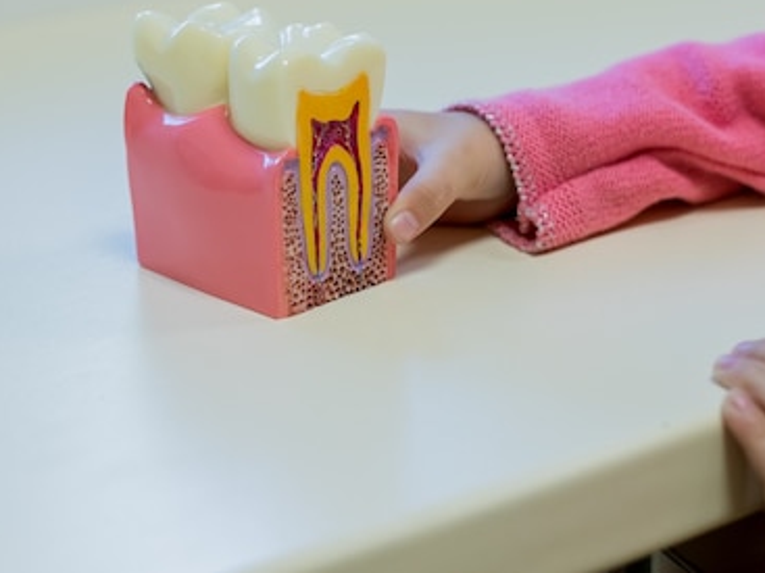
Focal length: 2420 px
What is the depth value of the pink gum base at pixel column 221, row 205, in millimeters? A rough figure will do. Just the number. 795
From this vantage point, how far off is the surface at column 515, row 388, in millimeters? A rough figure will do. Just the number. 738
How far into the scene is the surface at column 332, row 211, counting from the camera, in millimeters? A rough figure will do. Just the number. 796
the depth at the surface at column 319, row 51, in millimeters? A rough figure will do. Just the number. 792
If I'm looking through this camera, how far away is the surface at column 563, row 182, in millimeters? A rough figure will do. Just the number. 855
